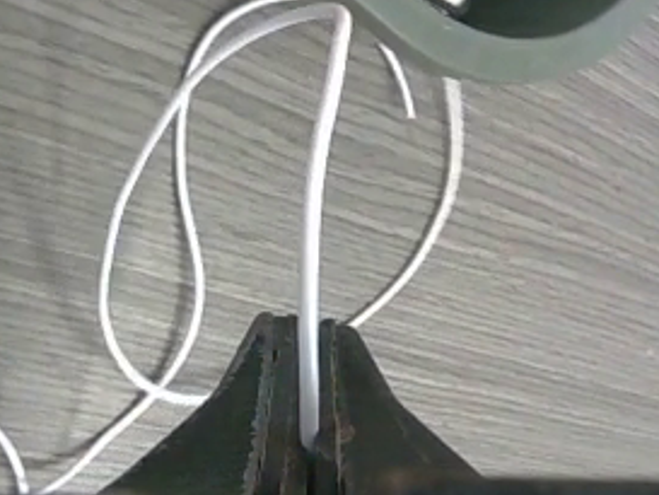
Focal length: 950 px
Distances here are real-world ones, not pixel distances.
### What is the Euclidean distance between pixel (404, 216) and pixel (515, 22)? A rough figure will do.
Around 7 cm.

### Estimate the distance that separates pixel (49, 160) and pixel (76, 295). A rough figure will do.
roughly 3 cm

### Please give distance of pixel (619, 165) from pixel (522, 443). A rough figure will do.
My estimate is 9 cm.

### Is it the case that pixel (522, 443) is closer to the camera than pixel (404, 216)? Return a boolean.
False

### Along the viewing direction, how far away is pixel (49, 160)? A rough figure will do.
19 cm or so.

